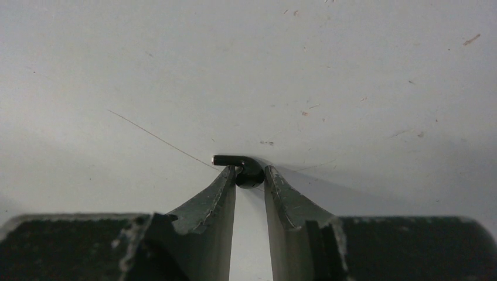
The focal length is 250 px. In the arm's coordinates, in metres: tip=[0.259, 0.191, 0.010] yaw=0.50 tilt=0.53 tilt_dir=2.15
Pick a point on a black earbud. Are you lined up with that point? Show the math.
Black earbud: pixel (251, 175)
Going straight down, the gripper lands at: (249, 170)
Offset right in the image ~ 0.001 m
Offset up in the image ~ -0.002 m
Image right, in the arm's axes = (cos(yaw), sin(yaw)) = (cos(0.50), sin(0.50)) = (0.878, 0.479)
Image up, in the arm's axes = (-sin(yaw), cos(yaw)) = (-0.479, 0.878)
Move = offset right * image right + offset up * image up = 0.001 * (0.878, 0.479) + (-0.002) * (-0.479, 0.878) = (0.002, -0.001) m
New position = tip + move = (0.259, 0.191) + (0.002, -0.001) = (0.261, 0.190) m
Distance to move = sqrt(0.002**2 + (-0.001)**2) = 0.002 m
Lined up (within 0.02 m)? 0.002 < 0.02, so yes
